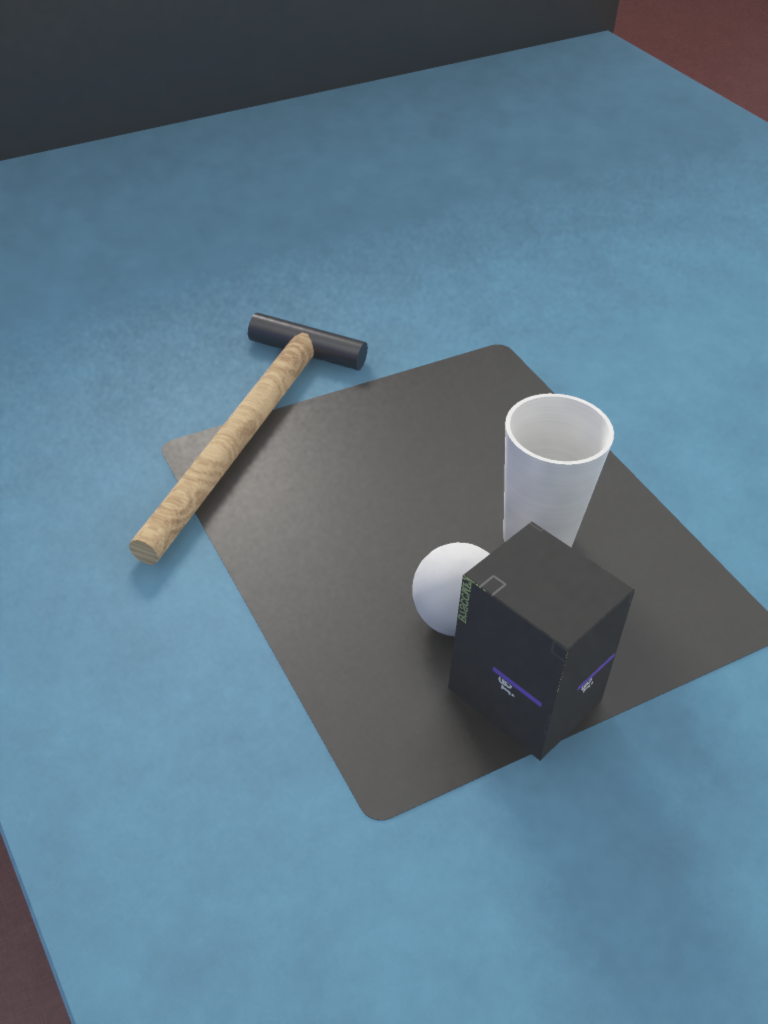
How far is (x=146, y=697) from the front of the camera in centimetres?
74.5

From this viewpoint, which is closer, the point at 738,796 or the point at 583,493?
the point at 738,796

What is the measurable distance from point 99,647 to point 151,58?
0.804m

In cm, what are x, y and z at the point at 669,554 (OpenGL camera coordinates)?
(22.3, -3.3, -85.7)

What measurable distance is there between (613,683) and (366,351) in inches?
15.86

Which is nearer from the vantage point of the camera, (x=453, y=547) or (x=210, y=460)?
(x=453, y=547)

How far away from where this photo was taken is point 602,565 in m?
0.846

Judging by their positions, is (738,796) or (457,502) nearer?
(738,796)

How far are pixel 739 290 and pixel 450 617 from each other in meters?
0.577

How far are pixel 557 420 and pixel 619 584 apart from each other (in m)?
0.186

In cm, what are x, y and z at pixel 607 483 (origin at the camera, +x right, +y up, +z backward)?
(18.6, 2.4, -91.2)

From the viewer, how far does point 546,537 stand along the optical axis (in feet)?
2.294

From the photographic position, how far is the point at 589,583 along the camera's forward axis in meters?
0.673

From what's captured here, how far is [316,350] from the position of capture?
1.001 meters

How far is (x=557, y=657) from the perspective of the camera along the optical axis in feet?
2.121

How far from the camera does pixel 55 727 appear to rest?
28.56 inches

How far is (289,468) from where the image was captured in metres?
0.910
